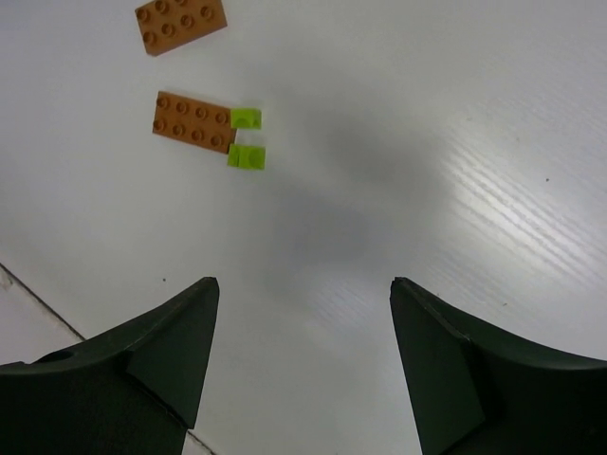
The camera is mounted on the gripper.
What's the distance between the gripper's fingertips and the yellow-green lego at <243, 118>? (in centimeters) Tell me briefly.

14.7 cm.

